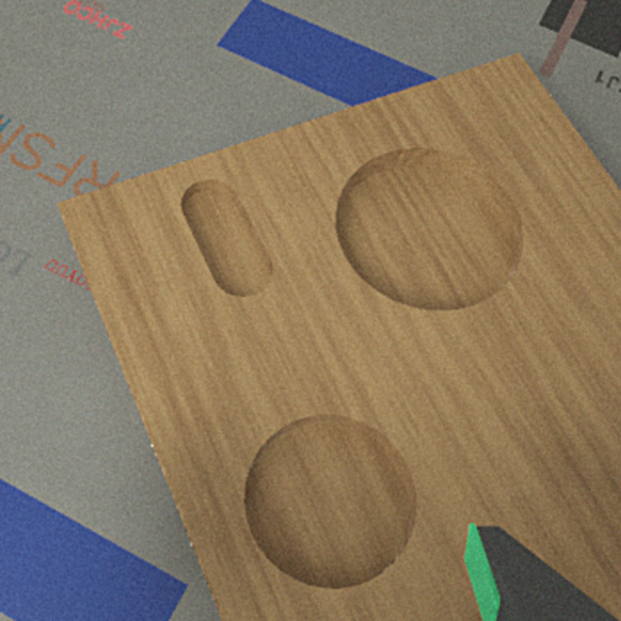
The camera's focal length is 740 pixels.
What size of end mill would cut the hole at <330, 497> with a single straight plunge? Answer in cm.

3.9 centimetres.

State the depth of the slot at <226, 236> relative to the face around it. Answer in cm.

0.5 centimetres.

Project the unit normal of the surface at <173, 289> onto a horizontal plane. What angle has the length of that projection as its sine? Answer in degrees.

0 degrees.

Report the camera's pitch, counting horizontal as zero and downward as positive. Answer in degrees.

64 degrees.

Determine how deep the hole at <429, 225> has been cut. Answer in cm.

0.9 centimetres.

